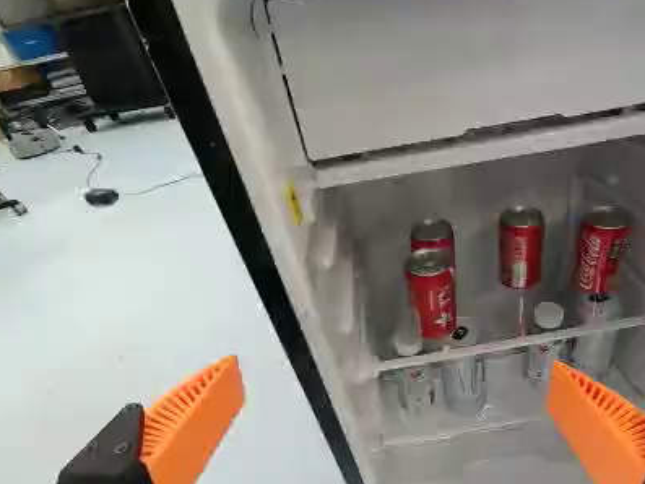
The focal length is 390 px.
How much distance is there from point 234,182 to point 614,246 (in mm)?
428

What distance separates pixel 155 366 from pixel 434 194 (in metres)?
0.949

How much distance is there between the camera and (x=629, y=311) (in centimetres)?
45.4

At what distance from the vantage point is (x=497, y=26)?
0.855ft

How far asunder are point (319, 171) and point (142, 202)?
7.493 ft

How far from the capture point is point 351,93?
11.50 inches

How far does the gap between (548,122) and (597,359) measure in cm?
38.3

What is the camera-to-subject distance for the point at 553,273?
0.655 meters

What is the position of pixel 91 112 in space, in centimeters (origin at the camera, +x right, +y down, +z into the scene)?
(-225.9, -126.4, 455.8)

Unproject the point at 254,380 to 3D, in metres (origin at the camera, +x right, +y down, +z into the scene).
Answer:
(-0.171, 0.363, 1.022)

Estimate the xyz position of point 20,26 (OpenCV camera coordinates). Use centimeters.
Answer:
(-238.1, -170.7, 376.1)

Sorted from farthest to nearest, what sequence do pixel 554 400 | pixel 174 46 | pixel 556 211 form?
1. pixel 556 211
2. pixel 174 46
3. pixel 554 400

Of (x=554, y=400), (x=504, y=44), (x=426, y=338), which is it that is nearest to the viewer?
(x=554, y=400)

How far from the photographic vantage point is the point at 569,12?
0.827 ft

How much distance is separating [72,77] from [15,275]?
3.993 m

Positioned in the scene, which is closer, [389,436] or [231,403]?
[231,403]

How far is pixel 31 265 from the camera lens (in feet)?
6.491

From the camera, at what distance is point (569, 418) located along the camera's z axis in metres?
0.138

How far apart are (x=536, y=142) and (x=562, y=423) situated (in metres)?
0.245

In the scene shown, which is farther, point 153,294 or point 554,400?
point 153,294

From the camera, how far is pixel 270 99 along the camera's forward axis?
0.282m

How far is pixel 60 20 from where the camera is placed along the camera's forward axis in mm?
3668

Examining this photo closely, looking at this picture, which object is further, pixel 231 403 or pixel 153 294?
pixel 153 294
